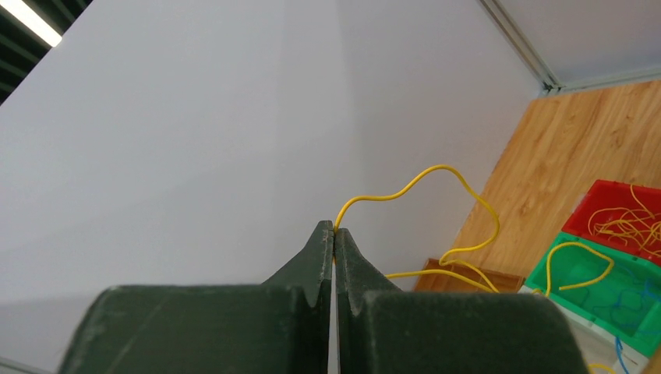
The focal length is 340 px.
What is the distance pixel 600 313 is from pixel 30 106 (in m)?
1.007

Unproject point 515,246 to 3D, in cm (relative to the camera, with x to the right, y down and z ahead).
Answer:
(40.9, 12.8, 76.4)

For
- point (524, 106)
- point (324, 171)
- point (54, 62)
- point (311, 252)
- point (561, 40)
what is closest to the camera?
point (311, 252)

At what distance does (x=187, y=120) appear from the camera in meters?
0.632

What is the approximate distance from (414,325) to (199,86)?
692mm

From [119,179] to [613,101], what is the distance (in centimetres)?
106.9

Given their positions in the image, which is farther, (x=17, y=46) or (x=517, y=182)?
(x=17, y=46)

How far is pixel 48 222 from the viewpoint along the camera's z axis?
563 millimetres

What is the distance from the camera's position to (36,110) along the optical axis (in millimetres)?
544

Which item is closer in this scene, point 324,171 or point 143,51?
point 143,51

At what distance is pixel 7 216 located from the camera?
0.542 metres

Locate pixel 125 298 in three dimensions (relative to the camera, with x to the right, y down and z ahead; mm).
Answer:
(-21, 11, 33)

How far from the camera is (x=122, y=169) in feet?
1.963

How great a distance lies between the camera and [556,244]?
61.4cm

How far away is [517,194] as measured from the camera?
842 millimetres

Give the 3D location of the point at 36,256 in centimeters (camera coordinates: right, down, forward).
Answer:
(-50.6, 11.2, 56.0)

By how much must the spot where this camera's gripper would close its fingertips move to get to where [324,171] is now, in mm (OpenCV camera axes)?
(-26, -62, 602)

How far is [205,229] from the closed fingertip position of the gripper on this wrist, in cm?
57.6

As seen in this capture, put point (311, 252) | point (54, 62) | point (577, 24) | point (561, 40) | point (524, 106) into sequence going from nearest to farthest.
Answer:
point (311, 252), point (54, 62), point (577, 24), point (561, 40), point (524, 106)

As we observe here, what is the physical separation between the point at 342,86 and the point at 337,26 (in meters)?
0.129

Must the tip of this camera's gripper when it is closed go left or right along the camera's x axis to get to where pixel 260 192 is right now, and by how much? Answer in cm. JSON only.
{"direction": "left", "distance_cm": 15.6}

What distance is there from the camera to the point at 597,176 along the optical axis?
2.318 feet

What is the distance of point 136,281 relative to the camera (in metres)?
0.623

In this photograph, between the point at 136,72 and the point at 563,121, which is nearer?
the point at 136,72

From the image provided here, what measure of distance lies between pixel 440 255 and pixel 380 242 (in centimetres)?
19.3

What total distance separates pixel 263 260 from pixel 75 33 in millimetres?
523

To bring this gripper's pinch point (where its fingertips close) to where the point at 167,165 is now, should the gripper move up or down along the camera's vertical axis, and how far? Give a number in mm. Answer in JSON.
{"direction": "up", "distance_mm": 65}
